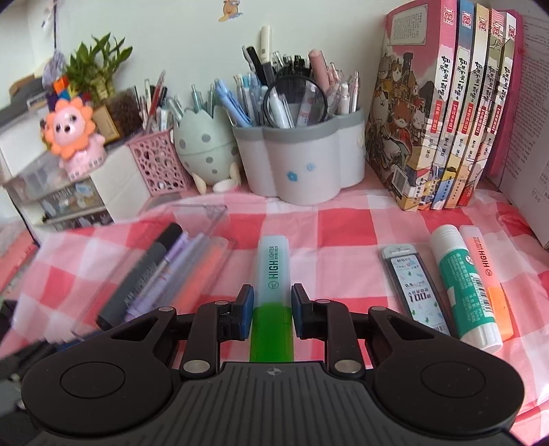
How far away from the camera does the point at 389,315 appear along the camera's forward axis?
0.081 metres

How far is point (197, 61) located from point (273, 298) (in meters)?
0.340

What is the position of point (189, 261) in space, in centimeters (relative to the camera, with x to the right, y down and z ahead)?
(-7.6, 2.7, 22.1)

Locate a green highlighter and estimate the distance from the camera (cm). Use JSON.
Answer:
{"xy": [272, 274], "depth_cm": 14.3}

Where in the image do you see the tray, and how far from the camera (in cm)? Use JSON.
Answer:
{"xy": [192, 219], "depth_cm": 25.3}

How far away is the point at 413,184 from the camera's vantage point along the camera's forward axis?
0.222 m

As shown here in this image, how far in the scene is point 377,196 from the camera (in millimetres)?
266

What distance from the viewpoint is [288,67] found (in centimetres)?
21.8

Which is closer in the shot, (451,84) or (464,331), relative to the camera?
(464,331)

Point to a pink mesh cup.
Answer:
(158, 164)

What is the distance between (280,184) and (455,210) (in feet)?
0.651

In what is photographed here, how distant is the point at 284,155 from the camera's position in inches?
9.50

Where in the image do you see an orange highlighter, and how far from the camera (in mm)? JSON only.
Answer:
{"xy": [487, 274], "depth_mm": 150}

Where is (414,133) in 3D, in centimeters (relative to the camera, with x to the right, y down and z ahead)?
(13.5, -9.5, 20.6)

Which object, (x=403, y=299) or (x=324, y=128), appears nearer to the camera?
(x=403, y=299)

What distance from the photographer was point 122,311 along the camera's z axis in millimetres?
171

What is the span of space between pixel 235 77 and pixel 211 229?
0.189 meters

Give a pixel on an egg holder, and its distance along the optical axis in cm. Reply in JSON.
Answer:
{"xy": [202, 147], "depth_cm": 28.7}

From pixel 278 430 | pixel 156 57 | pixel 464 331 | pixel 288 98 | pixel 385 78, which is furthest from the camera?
pixel 156 57

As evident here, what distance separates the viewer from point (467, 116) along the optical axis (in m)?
0.167

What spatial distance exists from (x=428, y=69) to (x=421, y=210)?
0.146 m

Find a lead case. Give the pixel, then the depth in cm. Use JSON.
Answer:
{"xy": [415, 288], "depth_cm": 16.8}

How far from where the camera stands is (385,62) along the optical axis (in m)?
0.255
